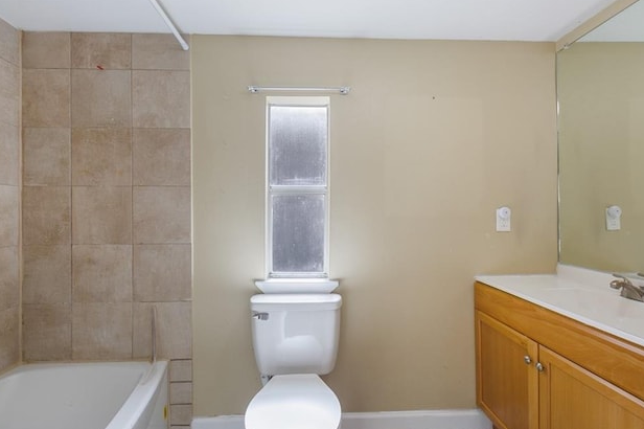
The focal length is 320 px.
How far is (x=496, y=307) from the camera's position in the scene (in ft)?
5.20

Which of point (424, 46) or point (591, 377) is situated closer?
point (591, 377)

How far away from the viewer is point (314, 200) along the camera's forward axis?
1.86 metres

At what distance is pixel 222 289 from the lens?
172cm

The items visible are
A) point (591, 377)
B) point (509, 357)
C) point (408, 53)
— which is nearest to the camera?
point (591, 377)

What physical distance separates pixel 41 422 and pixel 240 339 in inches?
38.4

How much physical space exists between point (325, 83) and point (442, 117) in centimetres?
67

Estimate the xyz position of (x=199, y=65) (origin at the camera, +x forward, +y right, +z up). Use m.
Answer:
(1.72, -0.65, 0.79)

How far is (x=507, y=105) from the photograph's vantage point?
5.89 feet

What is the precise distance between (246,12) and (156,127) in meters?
0.73

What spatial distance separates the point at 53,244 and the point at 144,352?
0.73 meters

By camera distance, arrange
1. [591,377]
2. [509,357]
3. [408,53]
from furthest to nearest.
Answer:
1. [408,53]
2. [509,357]
3. [591,377]

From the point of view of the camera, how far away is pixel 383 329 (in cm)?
175

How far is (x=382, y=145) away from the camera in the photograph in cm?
176

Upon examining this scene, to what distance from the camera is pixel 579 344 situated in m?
1.12

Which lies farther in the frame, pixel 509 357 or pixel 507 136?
pixel 507 136

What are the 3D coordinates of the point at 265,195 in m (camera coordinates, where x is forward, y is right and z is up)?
(1.73, -0.30, 0.10)

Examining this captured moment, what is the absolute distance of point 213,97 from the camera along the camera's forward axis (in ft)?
5.65

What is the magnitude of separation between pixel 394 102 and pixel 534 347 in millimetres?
1330

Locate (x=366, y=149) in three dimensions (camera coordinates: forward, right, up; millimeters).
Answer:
(1759, 242, 354)

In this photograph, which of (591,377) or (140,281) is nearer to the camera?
(591,377)

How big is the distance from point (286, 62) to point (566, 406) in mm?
1945

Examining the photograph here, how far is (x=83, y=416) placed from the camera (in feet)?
5.20
